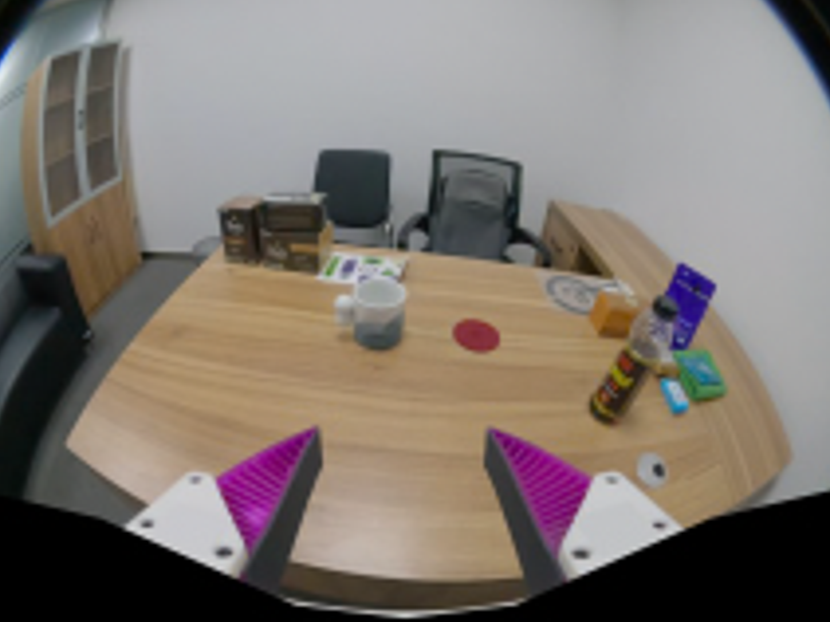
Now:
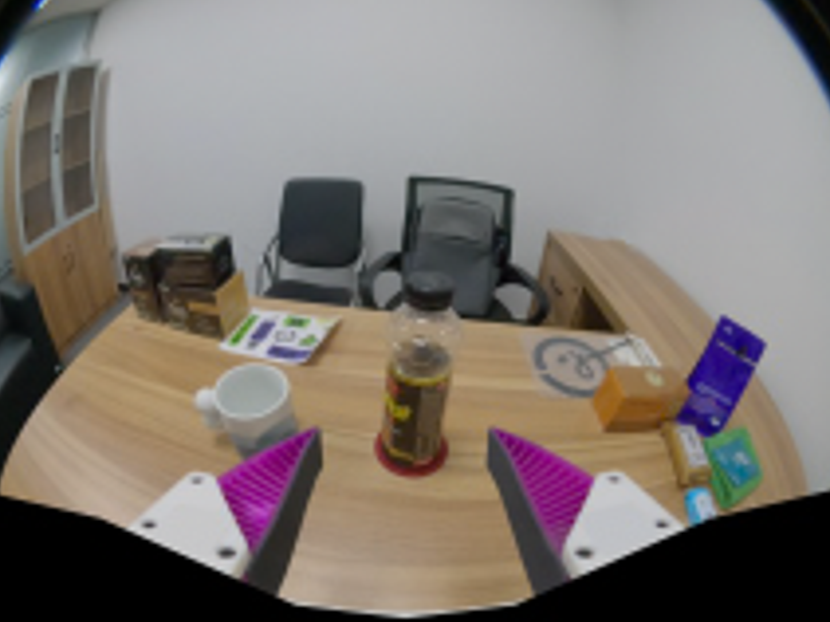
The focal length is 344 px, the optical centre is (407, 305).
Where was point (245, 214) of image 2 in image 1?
[275, 181]
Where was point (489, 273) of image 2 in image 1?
[502, 233]
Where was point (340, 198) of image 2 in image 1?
[370, 167]
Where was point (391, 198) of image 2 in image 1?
[413, 169]
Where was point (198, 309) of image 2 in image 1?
[300, 249]
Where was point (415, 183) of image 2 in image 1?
[438, 155]
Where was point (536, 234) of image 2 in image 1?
[540, 202]
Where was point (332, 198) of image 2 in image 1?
[363, 167]
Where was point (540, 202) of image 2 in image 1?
[543, 175]
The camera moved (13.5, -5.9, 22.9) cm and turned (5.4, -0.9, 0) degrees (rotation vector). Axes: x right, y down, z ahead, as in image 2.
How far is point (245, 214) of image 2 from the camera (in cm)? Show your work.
Match in image 1: (275, 181)
Lens distortion: too large to triangulate
Depth ≈ 172.0 cm
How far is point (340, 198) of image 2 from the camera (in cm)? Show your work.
Match in image 1: (370, 167)
Lens distortion: small
With the camera's turn undone = (370, 167) rotated by (-5.4, 0.9, 0) degrees = (377, 204)
Parallax in x = 377 - 340 = 37 px
Pixels from centre = 377 - 407 = -30 px
Depth = (focal length × move right - pixels from centre × move ahead) / parallax = (344 × 13.5 - (-30) × 22.9) / 37 = (4644 - (-687)) / 37 = 5331 / 37 = 144.1 cm
